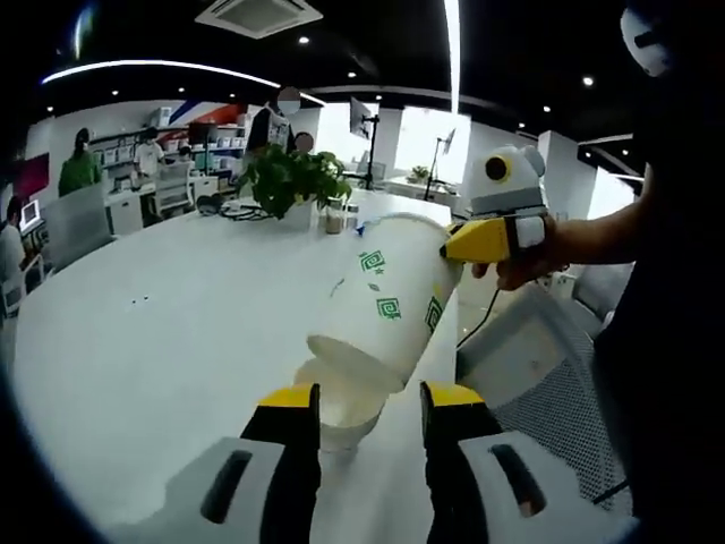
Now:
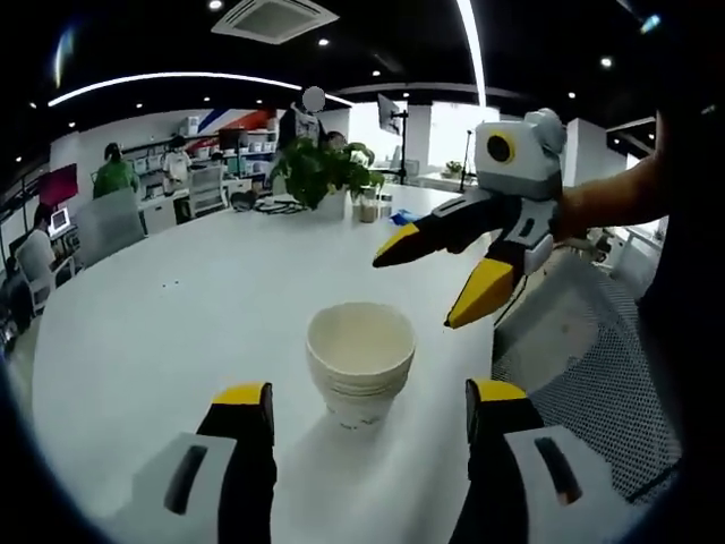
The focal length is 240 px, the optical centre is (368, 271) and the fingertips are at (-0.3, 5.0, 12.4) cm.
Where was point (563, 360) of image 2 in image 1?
[519, 388]
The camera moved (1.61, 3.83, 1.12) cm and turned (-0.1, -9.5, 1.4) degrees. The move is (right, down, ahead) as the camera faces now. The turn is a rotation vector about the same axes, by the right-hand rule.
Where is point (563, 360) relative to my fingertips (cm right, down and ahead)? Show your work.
Same point in image 1: (519, 388)
Lens distortion: too large to triangulate
Depth ≈ 20.4 cm
Right of the camera ≈ 23.8 cm
Down from the camera ≈ 11.0 cm
From the fingertips = (right, down, depth) − fingertips = (23.8, 11.0, 20.4) − (-0.3, 5.0, 12.4) = (24.1, 6.0, 8.0) cm
Between the fingers? no
